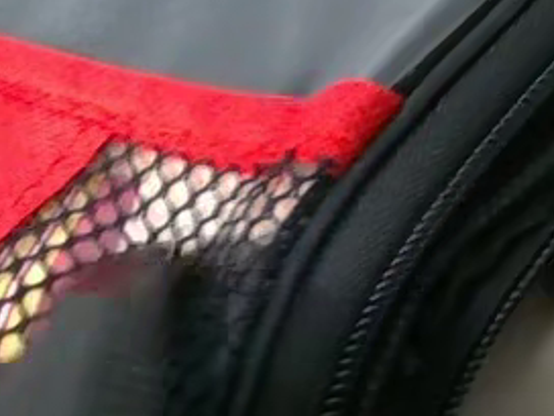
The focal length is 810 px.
The 3D distance between pixel 432,158 and pixel 163,384 comes to 4 centimetres.
Looking through the camera, pixel 432,158 is about 9 centimetres away.
The vector from pixel 534,88 to pixel 239,156 has a length of 4 centimetres.
From where the picture was taken, pixel 335,78 is about 10 centimetres away.
